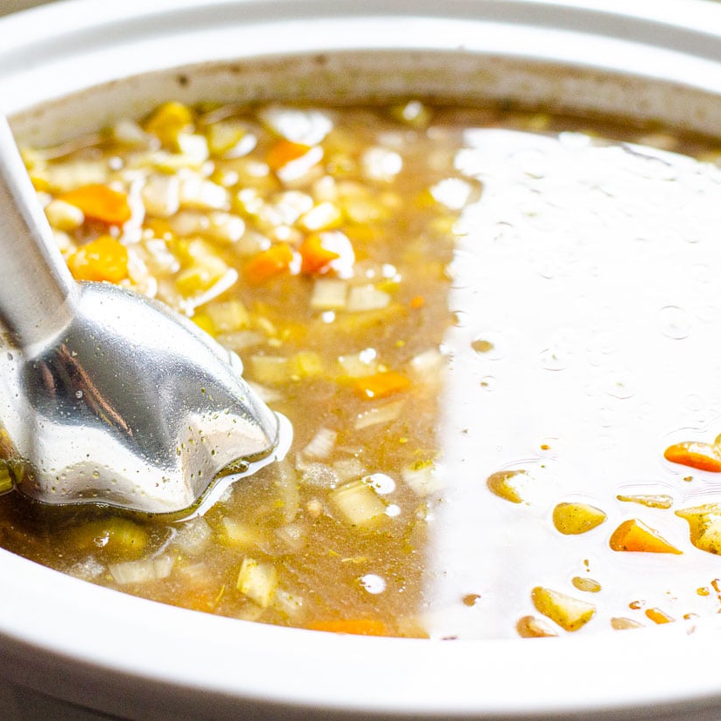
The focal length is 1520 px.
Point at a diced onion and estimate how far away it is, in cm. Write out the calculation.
Position in the image: (141, 569)
Edge pixels: (111, 574), (174, 564)
Span in the image = √((174 − 111)² + (574 − 564)²) = 64 px
Physical span ≈ 1.3 cm
Distance = focal length × physical span ÷ span in the image = 1520 × 1.3 ÷ 64 = 30.9 cm
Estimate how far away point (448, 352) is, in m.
0.352
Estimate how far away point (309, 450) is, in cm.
33.3
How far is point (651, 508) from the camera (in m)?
0.315
